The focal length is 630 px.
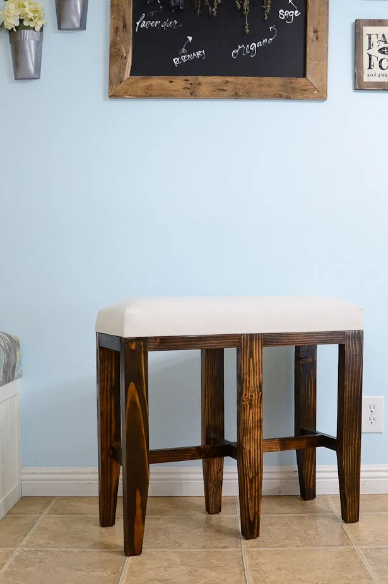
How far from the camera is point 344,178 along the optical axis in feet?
6.68

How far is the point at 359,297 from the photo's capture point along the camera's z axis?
2.04 metres

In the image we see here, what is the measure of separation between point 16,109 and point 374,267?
49.6 inches

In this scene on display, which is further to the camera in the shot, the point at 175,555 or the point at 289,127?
the point at 289,127

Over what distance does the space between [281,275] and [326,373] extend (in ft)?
1.16

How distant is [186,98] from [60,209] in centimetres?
53

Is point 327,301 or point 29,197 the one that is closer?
point 327,301

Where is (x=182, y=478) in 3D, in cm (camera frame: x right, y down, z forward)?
(-4, 60, 201)

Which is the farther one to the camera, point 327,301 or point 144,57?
point 144,57

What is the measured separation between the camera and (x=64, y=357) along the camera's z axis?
202 cm

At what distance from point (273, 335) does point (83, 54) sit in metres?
1.10

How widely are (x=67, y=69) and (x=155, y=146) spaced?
370mm

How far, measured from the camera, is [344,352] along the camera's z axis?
1.69 metres

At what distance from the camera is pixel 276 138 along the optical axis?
6.66ft

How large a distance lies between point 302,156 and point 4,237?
996mm

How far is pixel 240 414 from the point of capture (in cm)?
159

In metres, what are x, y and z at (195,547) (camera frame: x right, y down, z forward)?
(0.00, 0.64, 1.56)

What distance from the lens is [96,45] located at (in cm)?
200

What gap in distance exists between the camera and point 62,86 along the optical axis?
2.01 meters

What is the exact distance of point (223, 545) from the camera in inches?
61.9

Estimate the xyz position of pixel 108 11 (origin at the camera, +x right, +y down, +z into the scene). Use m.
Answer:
(-0.27, -0.89, 2.00)
